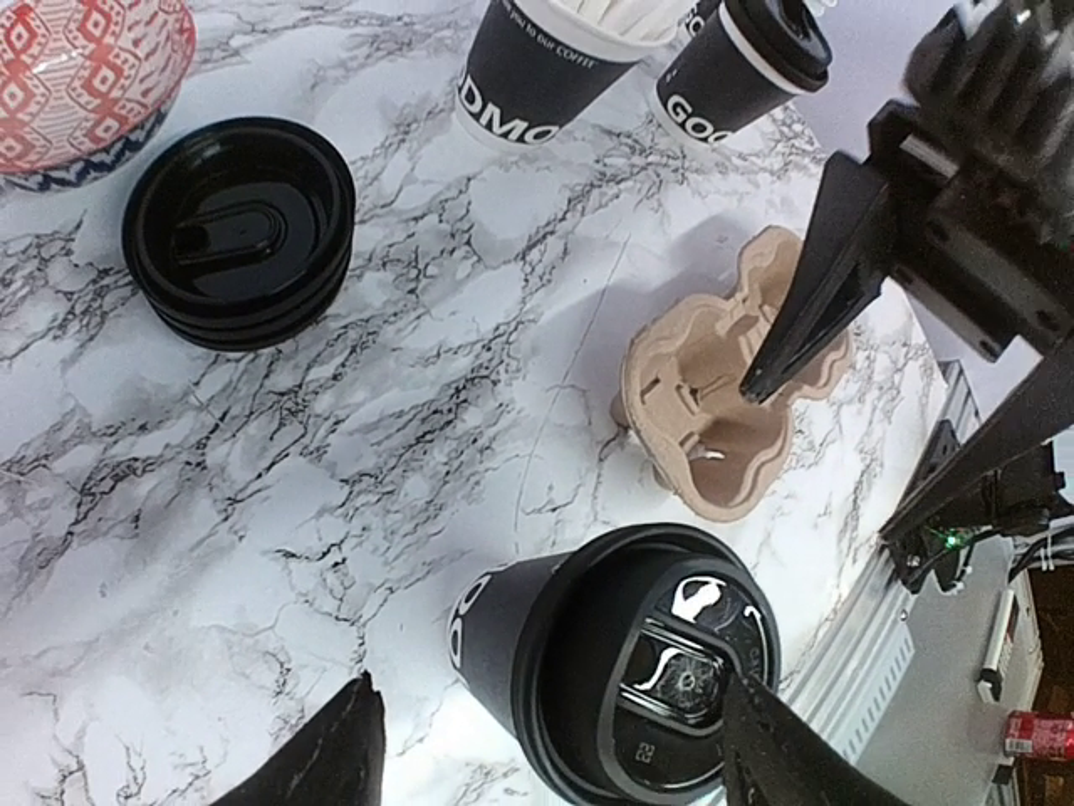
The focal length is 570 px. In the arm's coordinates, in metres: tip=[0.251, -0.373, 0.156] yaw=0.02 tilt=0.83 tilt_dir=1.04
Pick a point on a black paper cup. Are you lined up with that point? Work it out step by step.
Black paper cup: pixel (539, 66)
Going straight down, the gripper lands at: (382, 622)
Offset right in the picture ≈ 0.036 m
Offset up in the picture ≈ 0.237 m
Picture right, in the arm's axes = (cos(yaw), sin(yaw)) = (cos(0.02), sin(0.02)) = (1.000, 0.020)
Picture up, in the arm's axes = (-sin(yaw), cos(yaw)) = (-0.020, 1.000)
Move = offset right × picture right + offset up × picture up = 0.036 × (1.000, 0.020) + 0.237 × (-0.020, 1.000) = (0.031, 0.238) m
Goal = tip + move = (0.251, -0.373) + (0.031, 0.238) = (0.282, -0.135) m
Distance to move = √(0.031² + 0.238²) = 0.240 m
Lined up (within 0.02 m)? 0.240 ≥ 0.02, so no
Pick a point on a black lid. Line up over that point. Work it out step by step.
Black lid: pixel (240, 214)
Going straight down, the gripper lands at: (382, 622)
Offset right in the picture ≈ -0.075 m
Offset up in the picture ≈ 0.153 m
Picture right, in the arm's axes = (cos(yaw), sin(yaw)) = (cos(0.02), sin(0.02)) = (1.000, 0.020)
Picture up, in the arm's axes = (-sin(yaw), cos(yaw)) = (-0.020, 1.000)
Move = offset right × picture right + offset up × picture up = -0.075 × (1.000, 0.020) + 0.153 × (-0.020, 1.000) = (-0.078, 0.151) m
Goal = tip + move = (0.251, -0.373) + (-0.078, 0.151) = (0.173, -0.222) m
Distance to move = √((-0.078)² + 0.151²) = 0.170 m
Lined up before moving (within 0.02 m)? 0.170 ≥ 0.02, so no
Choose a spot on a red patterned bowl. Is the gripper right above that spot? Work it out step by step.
Red patterned bowl: pixel (128, 51)
Going straight down, the gripper lands at: (382, 622)
Offset right in the picture ≈ -0.160 m
Offset up in the picture ≈ 0.244 m
Picture right, in the arm's axes = (cos(yaw), sin(yaw)) = (cos(0.02), sin(0.02)) = (1.000, 0.020)
Picture up, in the arm's axes = (-sin(yaw), cos(yaw)) = (-0.020, 1.000)
Move = offset right × picture right + offset up × picture up = -0.160 × (1.000, 0.020) + 0.244 × (-0.020, 1.000) = (-0.165, 0.241) m
Goal = tip + move = (0.251, -0.373) + (-0.165, 0.241) = (0.086, -0.132) m
Distance to move = √((-0.165)² + 0.241²) = 0.292 m
Lined up (within 0.02 m)? 0.292 ≥ 0.02, so no
